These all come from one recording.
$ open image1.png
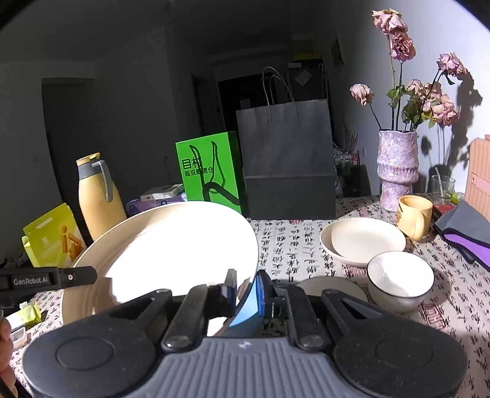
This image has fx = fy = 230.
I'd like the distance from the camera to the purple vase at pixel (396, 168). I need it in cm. Approximately 53.3 cm
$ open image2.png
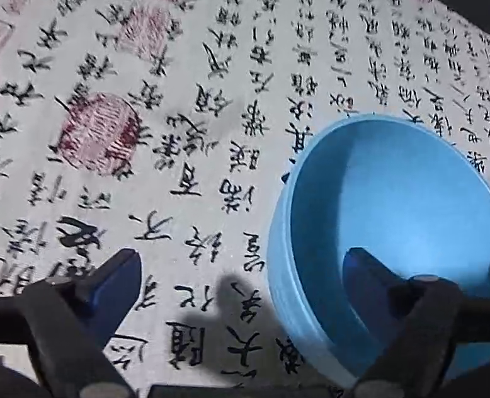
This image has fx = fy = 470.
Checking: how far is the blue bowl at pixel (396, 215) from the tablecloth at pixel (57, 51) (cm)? Approximately 23.0 cm
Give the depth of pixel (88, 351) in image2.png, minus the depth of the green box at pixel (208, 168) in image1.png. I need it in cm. -59.5 cm
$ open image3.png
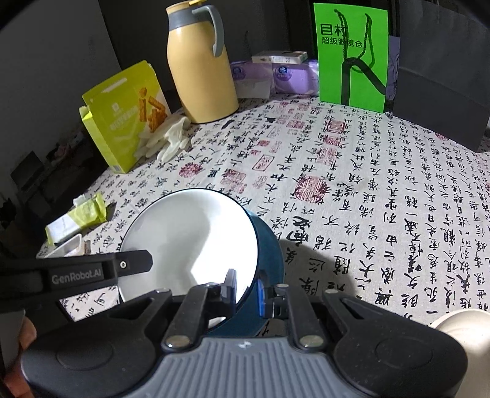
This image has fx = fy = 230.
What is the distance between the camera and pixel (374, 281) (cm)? Approximately 21.8 cm
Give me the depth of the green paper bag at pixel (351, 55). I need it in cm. Approximately 38.4 cm
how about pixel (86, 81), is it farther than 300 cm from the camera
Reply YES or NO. NO
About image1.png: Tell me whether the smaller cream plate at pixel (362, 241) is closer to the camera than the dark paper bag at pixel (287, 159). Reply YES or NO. YES
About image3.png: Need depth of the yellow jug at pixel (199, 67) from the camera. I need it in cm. Approximately 41.2 cm
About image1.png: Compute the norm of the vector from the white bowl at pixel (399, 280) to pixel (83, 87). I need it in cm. Approximately 403.7 cm
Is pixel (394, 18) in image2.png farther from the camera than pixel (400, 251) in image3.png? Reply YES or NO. YES
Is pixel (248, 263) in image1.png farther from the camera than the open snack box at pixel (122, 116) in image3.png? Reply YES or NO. NO
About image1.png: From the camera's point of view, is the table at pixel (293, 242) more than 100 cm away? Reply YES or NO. NO
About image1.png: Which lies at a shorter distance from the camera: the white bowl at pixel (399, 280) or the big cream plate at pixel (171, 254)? The big cream plate
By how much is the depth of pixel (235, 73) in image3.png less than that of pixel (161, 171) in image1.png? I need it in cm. 232.4 cm
